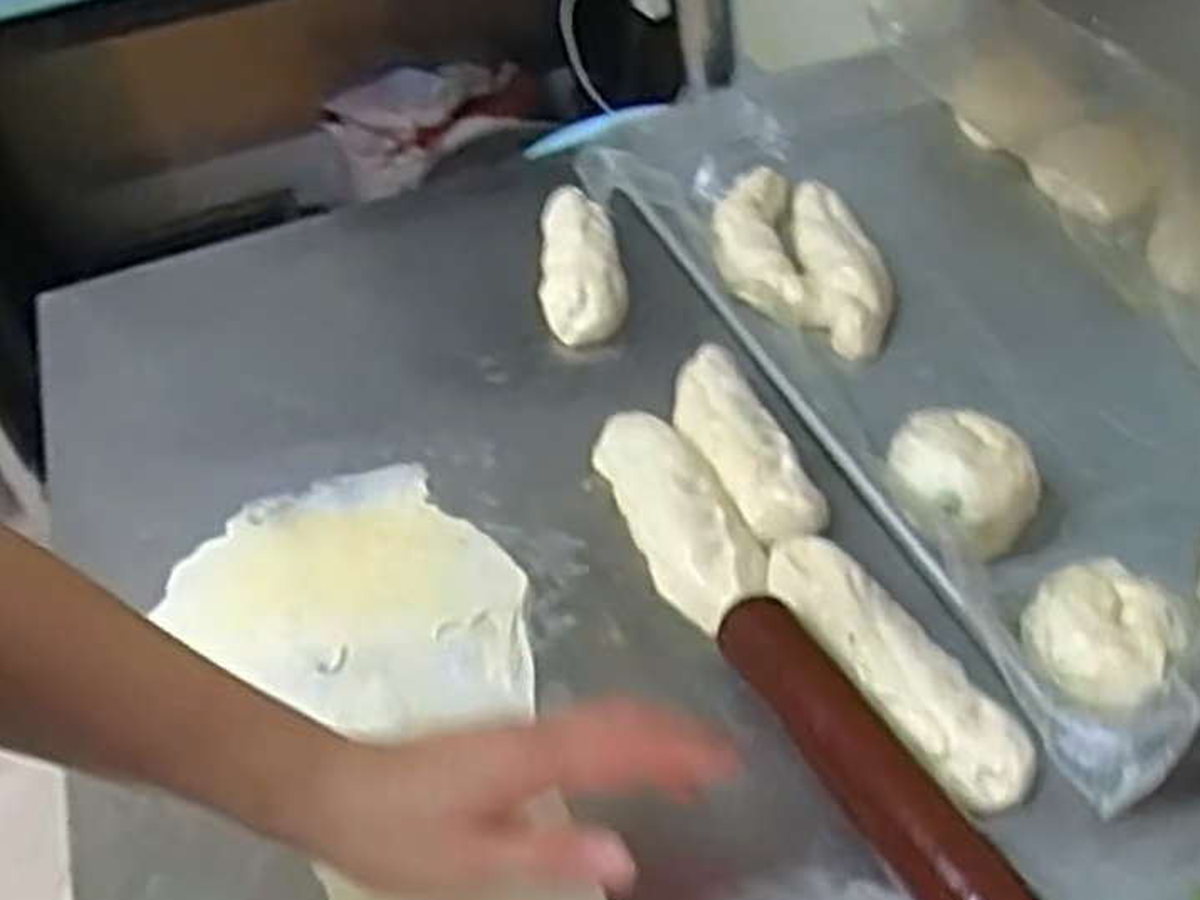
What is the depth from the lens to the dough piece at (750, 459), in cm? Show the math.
Edges: (689, 357), (815, 536)
True span parallel to the image plane ≈ 12.1 cm
Span in the image = √((815 − 689)² + (536 − 357)²) = 219 px
Focal length ≈ 1270 px
Depth = focal length × true span ÷ span in the image = 1270 × 12.1 ÷ 219 = 70.2 cm
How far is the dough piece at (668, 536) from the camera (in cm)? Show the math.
Edges: (614, 416), (733, 607)
True span parallel to the image plane ≈ 11.9 cm
Span in the image = √((733 − 614)² + (607 − 416)²) = 225 px
Depth = focal length × true span ÷ span in the image = 1270 × 11.9 ÷ 225 = 67.2 cm
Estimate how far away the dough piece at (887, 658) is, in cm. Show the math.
Edges: (774, 547), (1024, 799)
True span parallel to the image plane ≈ 16.5 cm
Span in the image = √((1024 − 774)² + (799 − 547)²) = 355 px
Depth = focal length × true span ÷ span in the image = 1270 × 16.5 ÷ 355 = 59.0 cm
